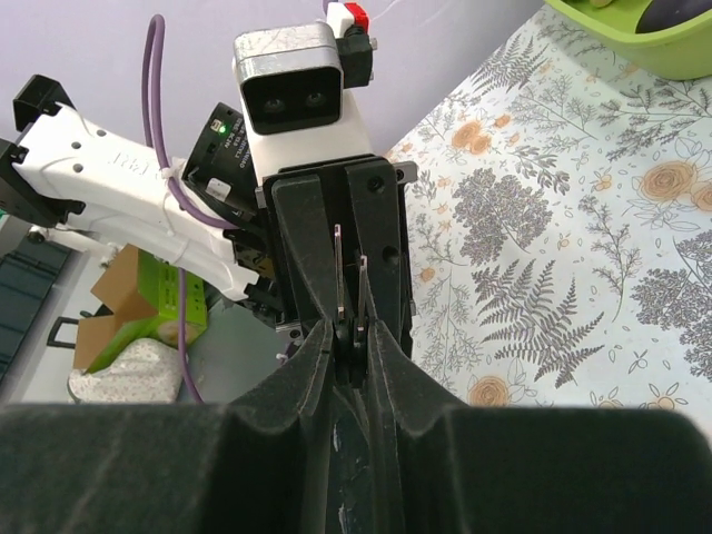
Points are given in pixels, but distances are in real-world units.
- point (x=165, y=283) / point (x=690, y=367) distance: 88 centimetres
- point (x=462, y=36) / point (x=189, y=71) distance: 41 centimetres
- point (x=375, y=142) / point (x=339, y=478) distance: 54 centimetres
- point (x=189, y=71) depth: 64 centimetres
